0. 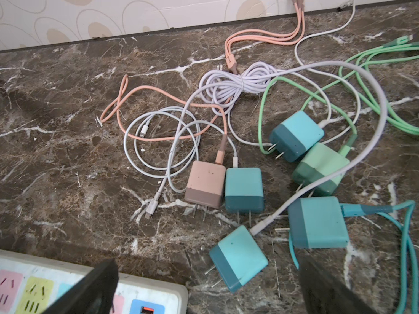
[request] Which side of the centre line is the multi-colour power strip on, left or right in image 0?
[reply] Left
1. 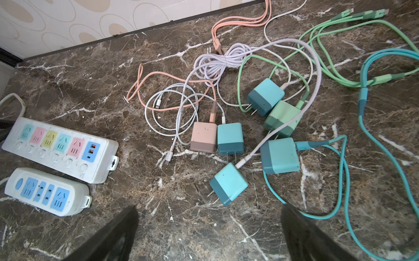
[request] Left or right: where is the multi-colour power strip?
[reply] Left
